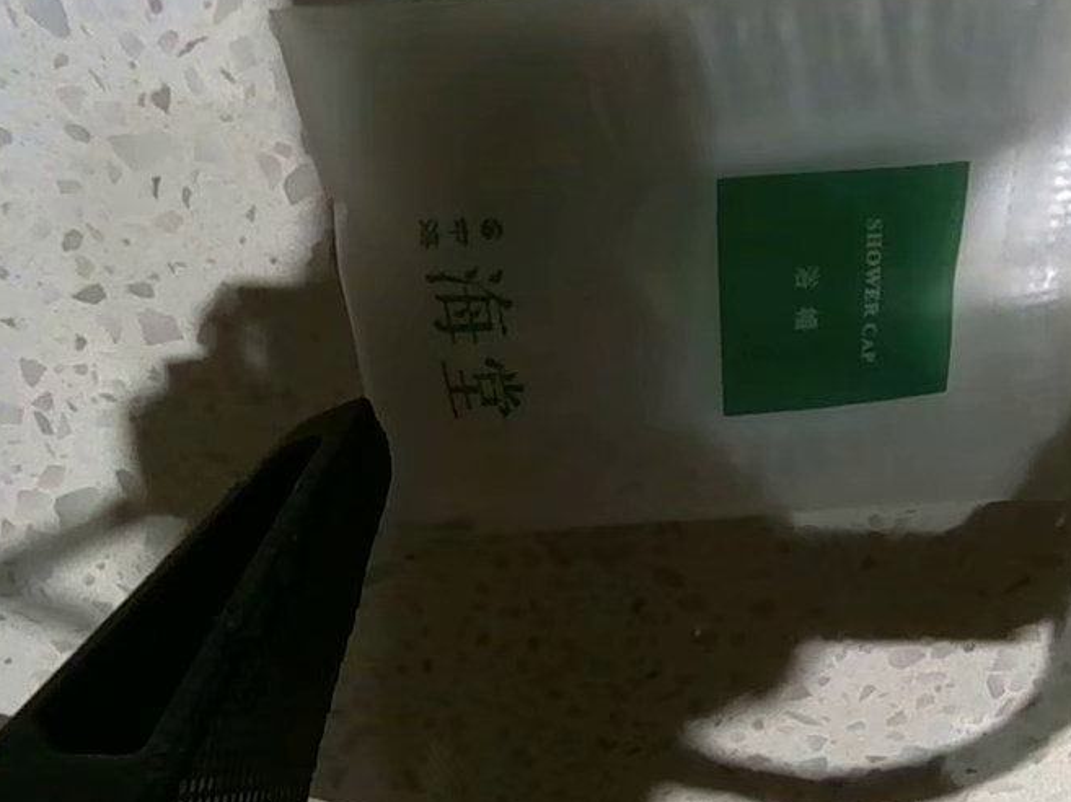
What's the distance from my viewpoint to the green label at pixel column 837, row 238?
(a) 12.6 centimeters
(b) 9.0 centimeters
(a)

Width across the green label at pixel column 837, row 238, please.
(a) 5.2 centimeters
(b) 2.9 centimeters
(b)

